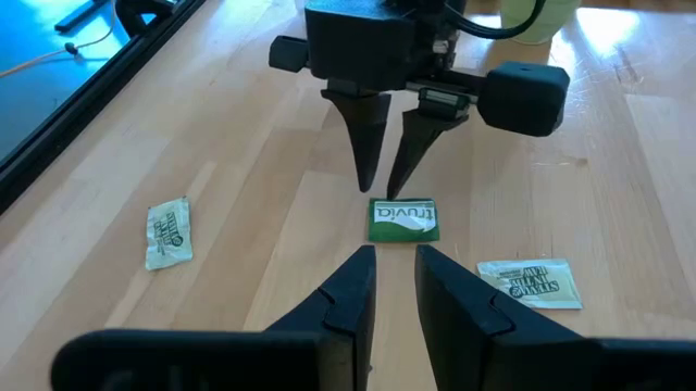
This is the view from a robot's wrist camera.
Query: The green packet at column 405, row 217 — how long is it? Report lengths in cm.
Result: 5.1 cm.
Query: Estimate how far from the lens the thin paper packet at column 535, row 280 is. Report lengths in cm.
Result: 23.9 cm.
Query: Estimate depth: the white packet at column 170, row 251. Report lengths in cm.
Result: 26.6 cm.
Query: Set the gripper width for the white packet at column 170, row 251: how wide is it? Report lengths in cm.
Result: 3.4 cm.
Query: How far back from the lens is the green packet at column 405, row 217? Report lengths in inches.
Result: 10.6 in.
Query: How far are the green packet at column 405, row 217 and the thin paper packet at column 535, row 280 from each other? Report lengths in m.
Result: 0.099 m.
